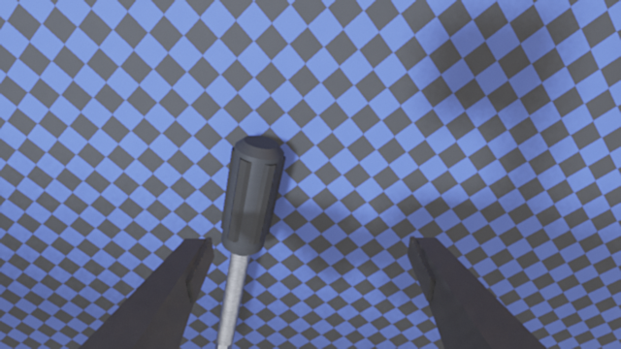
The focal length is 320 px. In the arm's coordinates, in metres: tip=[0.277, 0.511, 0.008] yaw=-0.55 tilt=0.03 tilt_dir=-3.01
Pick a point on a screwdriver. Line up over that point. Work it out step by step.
Screwdriver: pixel (246, 218)
Going straight down, the gripper lands at: (312, 184)
Error right in the image: about -0.027 m
Error up in the image: about -0.005 m
Image right, in the arm's axes = (cos(yaw), sin(yaw)) = (cos(-0.55), sin(-0.55)) = (0.853, -0.523)
Image up, in the arm's axes = (-sin(yaw), cos(yaw)) = (0.523, 0.853)
Move = error right * image right + error up * image up = -0.027 * (0.853, -0.523) + (-0.005) * (0.523, 0.853) = (-0.026, 0.010) m
Target = tip + move = (0.277, 0.511) + (-0.026, 0.010) = (0.251, 0.521) m
Distance to move = sqrt((-0.026)^2 + 0.010^2) = 0.028 m
Lined up before moving (within 0.02 m)? 0.028 >= 0.02, so no
